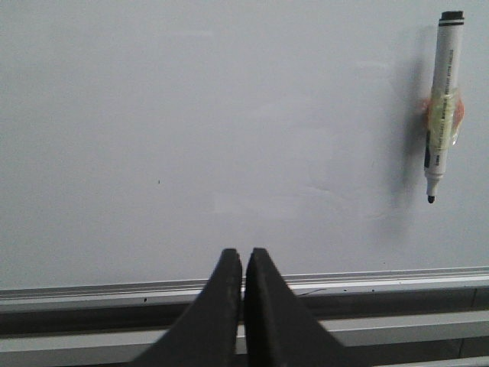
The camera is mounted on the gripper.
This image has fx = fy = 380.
1. Does the whiteboard at 176,131 lie on the left-hand or right-hand side of the gripper?
Left
2. Seen from my wrist camera, is the whiteboard at 176,131 above or below my line, and how far?
2mm up
3. How far ahead of your fingertips is the whiteboard at 176,131, counting only the way the gripper faces?
164mm
